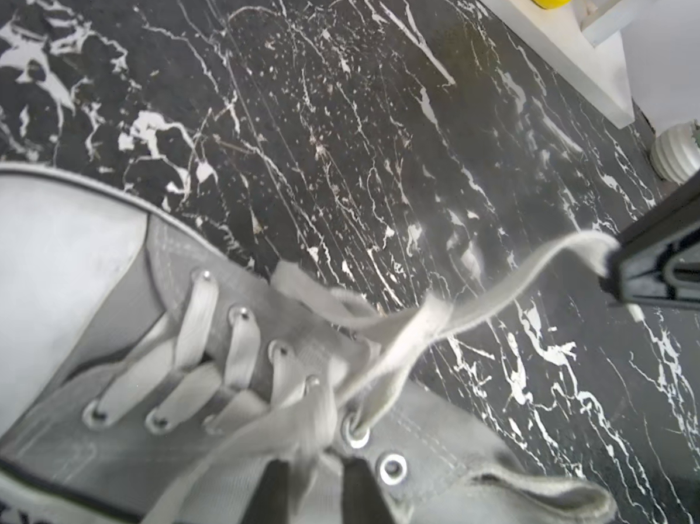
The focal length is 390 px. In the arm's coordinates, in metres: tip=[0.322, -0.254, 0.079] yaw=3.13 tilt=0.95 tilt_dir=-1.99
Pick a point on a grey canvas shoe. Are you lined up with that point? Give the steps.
Grey canvas shoe: pixel (101, 374)
Where the gripper would land if lowered straight down: (234, 458)
Gap right in the picture: about -0.051 m
Gap up in the picture: about 0.022 m
Picture right, in the arm's axes = (cos(yaw), sin(yaw)) = (cos(3.13), sin(3.13)) = (-1.000, 0.012)
Picture up, in the arm's axes = (-sin(yaw), cos(yaw)) = (-0.012, -1.000)
Move = gap right * picture right + gap up * picture up = -0.051 * (-1.000, 0.012) + 0.022 * (-0.012, -1.000) = (0.051, -0.023) m
Goal = tip + move = (0.322, -0.254) + (0.051, -0.023) = (0.373, -0.277) m
Distance to move = sqrt(0.051^2 + (-0.023)^2) = 0.056 m
Lined up (within 0.02 m)? 0.056 >= 0.02, so no
